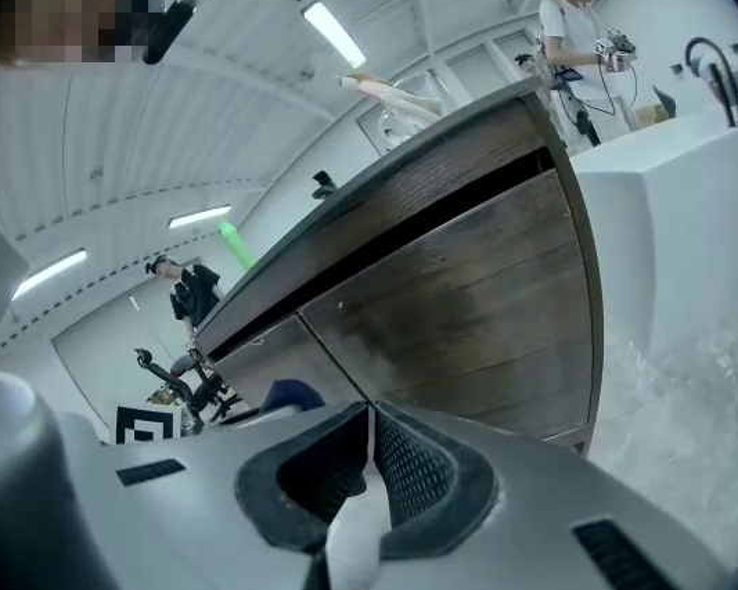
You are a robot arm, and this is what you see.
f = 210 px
Please tell me the depth of the doors near column 482, row 308 as seen from the camera. Give it in inches.
Answer: 9.0
Please tell me the depth of the spot at pixel column 341, row 378 as seen from the camera. Give it in inches.
Answer: 13.6
Please tell me the depth of the spot at pixel column 471, row 151 as seen from the camera. Give it in inches.
Answer: 6.5
